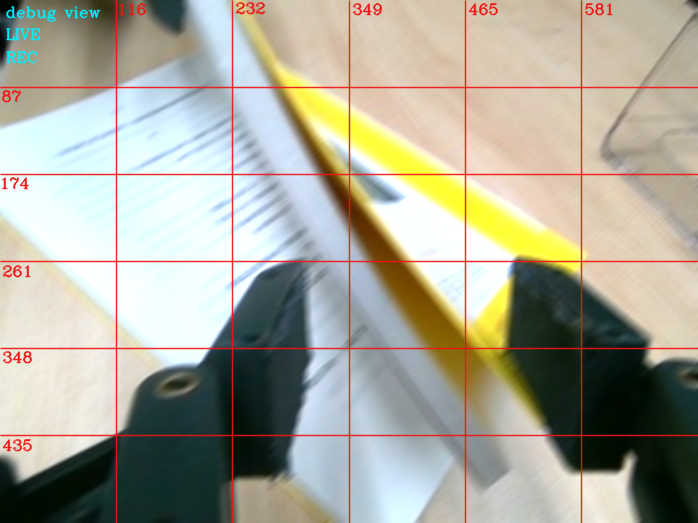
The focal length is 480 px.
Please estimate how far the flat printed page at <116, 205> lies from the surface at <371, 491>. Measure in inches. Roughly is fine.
Best guess: 6 inches.
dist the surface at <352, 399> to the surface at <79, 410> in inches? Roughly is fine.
Somewhere around 3 inches.
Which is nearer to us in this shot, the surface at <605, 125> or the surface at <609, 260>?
That's the surface at <609, 260>.
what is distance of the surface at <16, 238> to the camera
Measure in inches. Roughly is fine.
7 inches, roughly.
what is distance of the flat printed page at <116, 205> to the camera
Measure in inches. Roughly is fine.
Roughly 8 inches.
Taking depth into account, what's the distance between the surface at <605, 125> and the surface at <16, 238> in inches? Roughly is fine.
Roughly 13 inches.
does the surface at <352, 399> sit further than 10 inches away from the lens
no
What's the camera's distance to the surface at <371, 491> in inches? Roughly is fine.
It's about 6 inches away.
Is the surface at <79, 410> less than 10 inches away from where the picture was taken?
yes
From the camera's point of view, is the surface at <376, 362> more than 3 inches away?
yes
